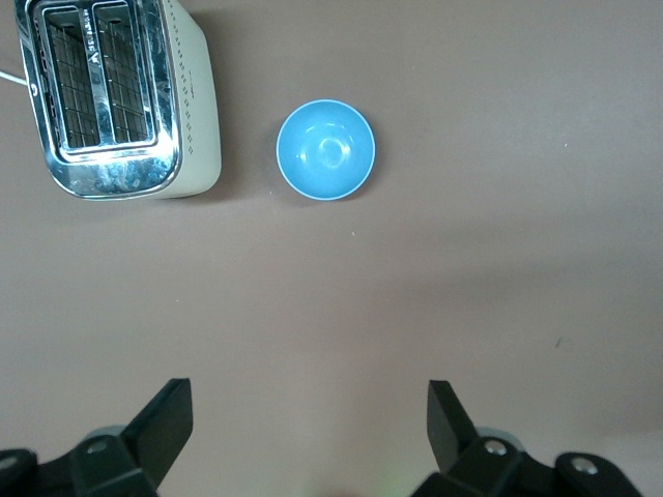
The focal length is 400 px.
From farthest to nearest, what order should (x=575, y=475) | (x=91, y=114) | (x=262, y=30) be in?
1. (x=262, y=30)
2. (x=91, y=114)
3. (x=575, y=475)

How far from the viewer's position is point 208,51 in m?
0.578

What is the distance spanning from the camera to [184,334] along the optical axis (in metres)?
0.644

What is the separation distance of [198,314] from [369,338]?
0.275 m

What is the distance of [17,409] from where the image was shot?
666 millimetres

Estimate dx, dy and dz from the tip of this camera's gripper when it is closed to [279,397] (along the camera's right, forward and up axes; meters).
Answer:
(-0.081, 0.495, -0.175)

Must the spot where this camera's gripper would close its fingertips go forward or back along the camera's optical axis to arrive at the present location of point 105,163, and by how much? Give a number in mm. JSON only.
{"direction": "forward", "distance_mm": 267}

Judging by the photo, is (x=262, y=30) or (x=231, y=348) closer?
(x=262, y=30)

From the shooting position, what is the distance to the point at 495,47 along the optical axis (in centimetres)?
57.4

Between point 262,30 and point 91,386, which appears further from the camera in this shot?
point 91,386

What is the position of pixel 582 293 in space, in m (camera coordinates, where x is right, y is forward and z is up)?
(0.391, 0.628, -0.064)

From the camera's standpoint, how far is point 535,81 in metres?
0.580

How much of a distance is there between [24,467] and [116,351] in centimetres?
63.0

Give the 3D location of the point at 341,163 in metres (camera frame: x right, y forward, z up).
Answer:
(0.009, 0.579, 0.130)

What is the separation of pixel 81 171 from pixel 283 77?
0.303 m

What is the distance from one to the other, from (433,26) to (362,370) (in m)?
0.530

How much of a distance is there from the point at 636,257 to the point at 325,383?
527 mm

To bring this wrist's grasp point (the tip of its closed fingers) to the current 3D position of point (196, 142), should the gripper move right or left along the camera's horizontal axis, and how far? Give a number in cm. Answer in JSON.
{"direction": "left", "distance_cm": 15.3}

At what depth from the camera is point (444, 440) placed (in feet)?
0.413

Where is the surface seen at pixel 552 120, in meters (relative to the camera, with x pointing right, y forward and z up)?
(0.322, 0.588, 0.196)

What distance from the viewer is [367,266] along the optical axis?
24.62 inches

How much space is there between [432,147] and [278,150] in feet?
0.750

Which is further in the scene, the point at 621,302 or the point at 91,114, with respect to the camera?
the point at 621,302

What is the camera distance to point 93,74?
42.5 centimetres

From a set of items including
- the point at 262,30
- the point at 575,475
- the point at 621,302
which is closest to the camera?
the point at 575,475

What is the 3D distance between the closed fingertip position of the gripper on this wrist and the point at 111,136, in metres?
0.406

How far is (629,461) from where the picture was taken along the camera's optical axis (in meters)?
0.672
